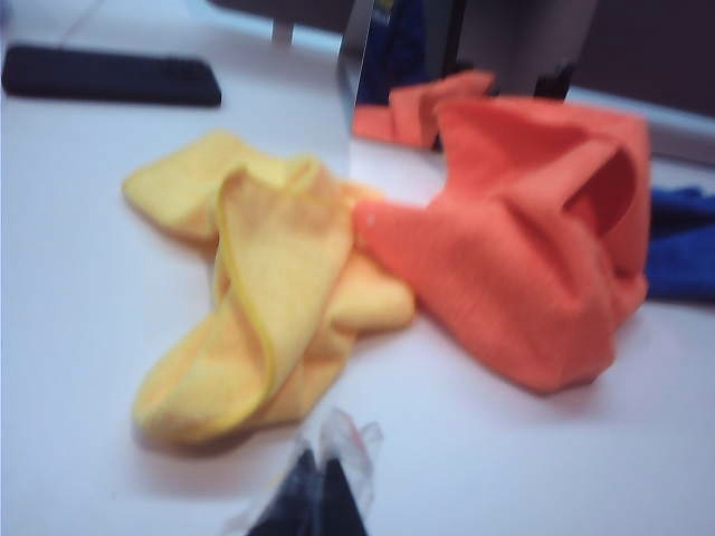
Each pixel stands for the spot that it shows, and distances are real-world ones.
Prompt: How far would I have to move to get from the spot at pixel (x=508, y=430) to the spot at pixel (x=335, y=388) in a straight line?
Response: 9.2 cm

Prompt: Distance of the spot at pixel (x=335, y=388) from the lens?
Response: 25.6 cm

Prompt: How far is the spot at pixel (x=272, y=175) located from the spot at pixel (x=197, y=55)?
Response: 23.8 cm

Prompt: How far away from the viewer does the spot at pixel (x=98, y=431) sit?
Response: 21.1 cm

